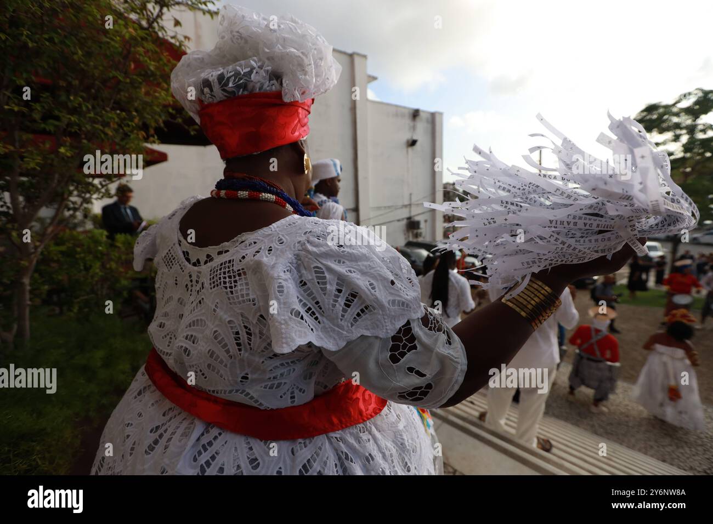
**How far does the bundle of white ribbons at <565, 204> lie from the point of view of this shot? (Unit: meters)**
Roughly 0.727 meters.

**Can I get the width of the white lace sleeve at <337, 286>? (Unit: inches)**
I'd put it at 9.2 inches.

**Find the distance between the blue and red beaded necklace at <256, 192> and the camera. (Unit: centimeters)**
Approximately 74.3 centimeters.

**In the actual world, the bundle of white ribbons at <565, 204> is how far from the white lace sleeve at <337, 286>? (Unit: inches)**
16.6 inches or so.

